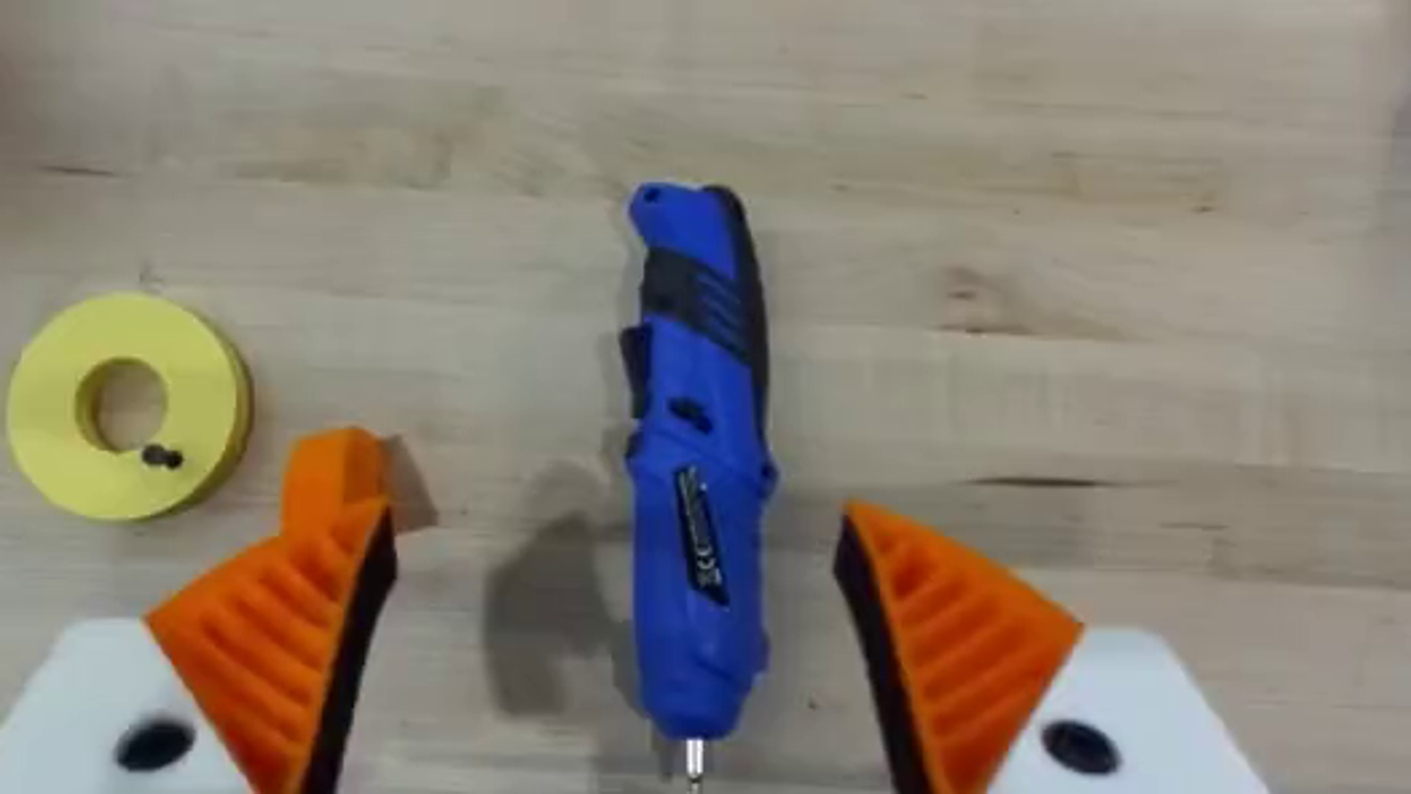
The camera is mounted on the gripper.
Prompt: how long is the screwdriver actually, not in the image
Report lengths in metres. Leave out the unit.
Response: 0.202

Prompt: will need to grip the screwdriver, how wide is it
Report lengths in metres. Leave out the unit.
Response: 0.053

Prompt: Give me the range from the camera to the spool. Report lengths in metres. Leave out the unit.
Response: 0.393

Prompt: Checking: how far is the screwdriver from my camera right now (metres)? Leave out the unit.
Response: 0.348

